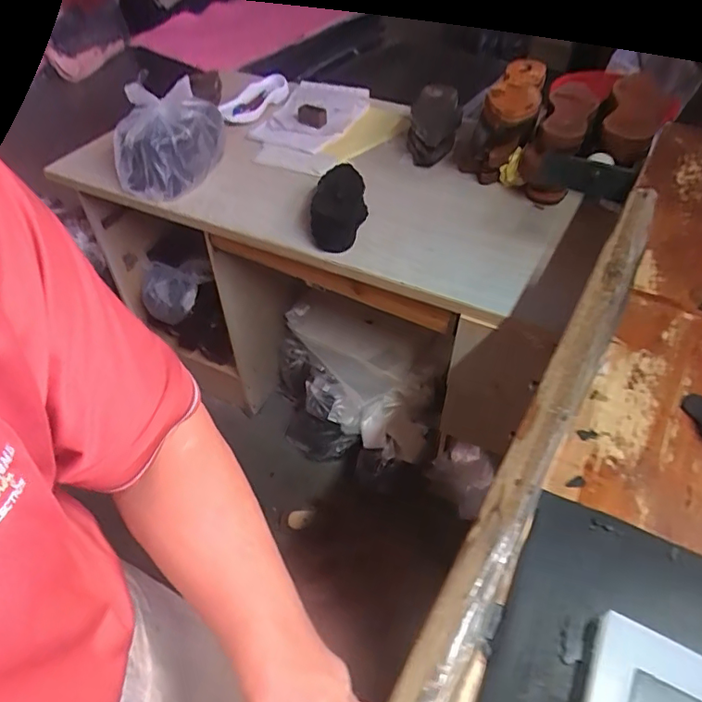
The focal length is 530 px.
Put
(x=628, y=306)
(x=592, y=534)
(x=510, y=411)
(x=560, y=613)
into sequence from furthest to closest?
(x=510, y=411) > (x=628, y=306) > (x=592, y=534) > (x=560, y=613)

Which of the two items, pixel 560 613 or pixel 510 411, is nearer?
pixel 560 613

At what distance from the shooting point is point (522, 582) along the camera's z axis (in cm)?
39.2

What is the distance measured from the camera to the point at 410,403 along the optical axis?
1340mm

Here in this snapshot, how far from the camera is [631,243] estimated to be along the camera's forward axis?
0.62 m

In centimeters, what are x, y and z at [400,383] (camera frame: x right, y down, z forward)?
(12.7, 8.4, 136.1)

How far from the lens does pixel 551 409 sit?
0.47 metres

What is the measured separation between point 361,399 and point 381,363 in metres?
0.13

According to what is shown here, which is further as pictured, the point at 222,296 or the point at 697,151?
the point at 222,296

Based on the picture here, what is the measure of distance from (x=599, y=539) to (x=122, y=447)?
35.0cm

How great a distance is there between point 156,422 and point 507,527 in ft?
0.85

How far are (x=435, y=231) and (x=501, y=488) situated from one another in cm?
71.1

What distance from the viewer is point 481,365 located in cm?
96.5

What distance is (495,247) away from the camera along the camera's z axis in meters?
1.10

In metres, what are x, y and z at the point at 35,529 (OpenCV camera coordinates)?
(-0.143, 0.081, 0.240)

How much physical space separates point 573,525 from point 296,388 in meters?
1.27

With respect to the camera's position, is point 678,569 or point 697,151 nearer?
point 678,569

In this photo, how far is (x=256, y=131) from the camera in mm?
1405

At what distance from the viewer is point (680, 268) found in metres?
0.62

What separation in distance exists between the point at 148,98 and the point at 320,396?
2.568ft

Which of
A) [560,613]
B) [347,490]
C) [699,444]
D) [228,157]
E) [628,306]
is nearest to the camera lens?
[560,613]

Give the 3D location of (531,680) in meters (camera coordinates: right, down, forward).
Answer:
(0.116, 0.212, 0.342)

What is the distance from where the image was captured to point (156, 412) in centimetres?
34.5
